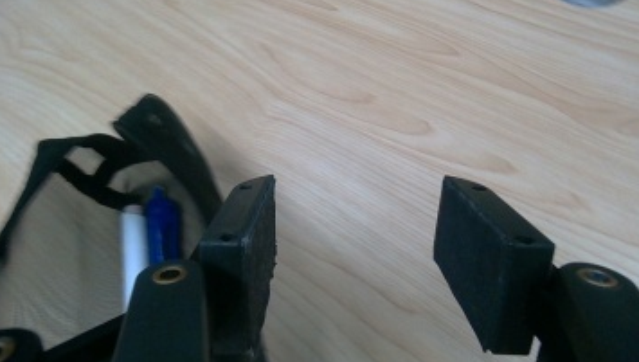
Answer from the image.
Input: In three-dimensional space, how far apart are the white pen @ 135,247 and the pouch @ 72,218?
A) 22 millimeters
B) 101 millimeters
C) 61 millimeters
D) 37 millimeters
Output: C
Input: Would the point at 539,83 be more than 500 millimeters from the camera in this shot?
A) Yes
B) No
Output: B
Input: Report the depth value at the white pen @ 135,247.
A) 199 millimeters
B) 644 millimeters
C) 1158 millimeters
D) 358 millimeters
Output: A
